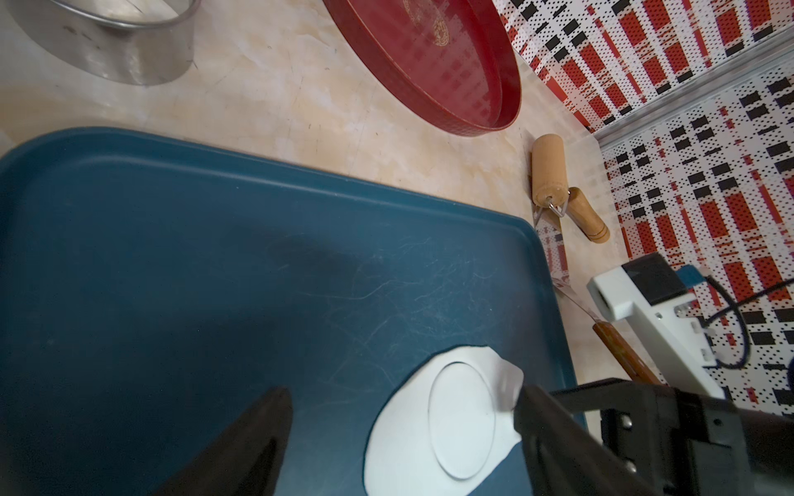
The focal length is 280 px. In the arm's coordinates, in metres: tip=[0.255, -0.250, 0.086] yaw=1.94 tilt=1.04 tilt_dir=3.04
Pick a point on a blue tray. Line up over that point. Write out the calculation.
Blue tray: at (205, 274)
Spot straight below the gripper: (324, 392)
Offset right in the picture: about -0.062 m
Offset up in the picture: about 0.048 m
Picture right, in the arm's axes = (cos(yaw), sin(yaw)) = (cos(1.94), sin(1.94)) = (-0.361, 0.933)
Picture up, in the arm's axes = (-sin(yaw), cos(yaw)) = (-0.933, -0.361)
Move = offset right * picture right + offset up * picture up = -0.062 * (-0.361, 0.933) + 0.048 * (-0.933, -0.361) = (-0.022, -0.075) m
Goal = tip + move = (0.255, -0.250) + (-0.022, -0.075) = (0.233, -0.325) m
Length of the move = sqrt((-0.022)^2 + (-0.075)^2) = 0.078 m
Lined up before the move (within 0.02 m)? 0.078 >= 0.02, so no
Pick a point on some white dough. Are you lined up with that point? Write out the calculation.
White dough: at (442, 436)
Spot straight below the gripper: (324, 392)
Offset right in the picture: about 0.080 m
Offset up in the picture: about -0.027 m
Picture right, in the arm's axes = (cos(yaw), sin(yaw)) = (cos(1.94), sin(1.94)) = (-0.361, 0.933)
Picture up, in the arm's axes = (-sin(yaw), cos(yaw)) = (-0.933, -0.361)
Move = offset right * picture right + offset up * picture up = 0.080 * (-0.361, 0.933) + (-0.027) * (-0.933, -0.361) = (-0.004, 0.084) m
Goal = tip + move = (0.255, -0.250) + (-0.004, 0.084) = (0.251, -0.166) m
Length of the move = sqrt((-0.004)^2 + 0.084^2) = 0.084 m
Lined up (within 0.02 m)? 0.084 >= 0.02, so no
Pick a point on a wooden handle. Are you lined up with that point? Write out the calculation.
Wooden handle: at (630, 360)
Spot straight below the gripper: (324, 392)
Offset right in the picture: about 0.280 m
Offset up in the picture: about 0.016 m
Picture right, in the arm's axes = (cos(yaw), sin(yaw)) = (cos(1.94), sin(1.94)) = (-0.361, 0.933)
Picture up, in the arm's axes = (-sin(yaw), cos(yaw)) = (-0.933, -0.361)
Move = offset right * picture right + offset up * picture up = 0.280 * (-0.361, 0.933) + 0.016 * (-0.933, -0.361) = (-0.116, 0.255) m
Goal = tip + move = (0.255, -0.250) + (-0.116, 0.255) = (0.139, 0.005) m
Length of the move = sqrt((-0.116)^2 + 0.255^2) = 0.280 m
Lined up (within 0.02 m)? 0.280 >= 0.02, so no
